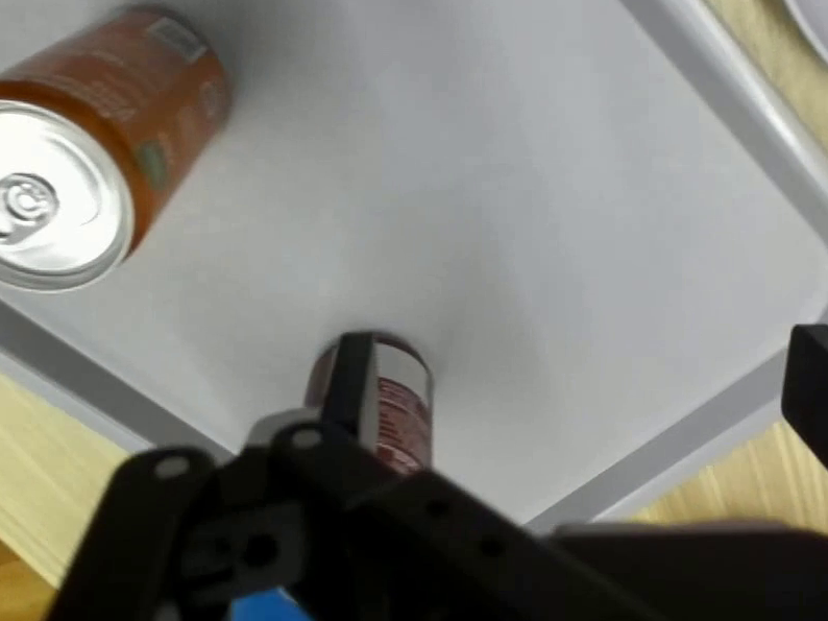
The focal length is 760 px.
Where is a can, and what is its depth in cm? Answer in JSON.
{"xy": [58, 149], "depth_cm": 18.6}
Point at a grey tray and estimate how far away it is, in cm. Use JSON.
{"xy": [512, 175], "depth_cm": 30.2}
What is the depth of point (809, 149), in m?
0.282
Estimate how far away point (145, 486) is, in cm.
10.1
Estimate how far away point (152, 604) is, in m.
0.081
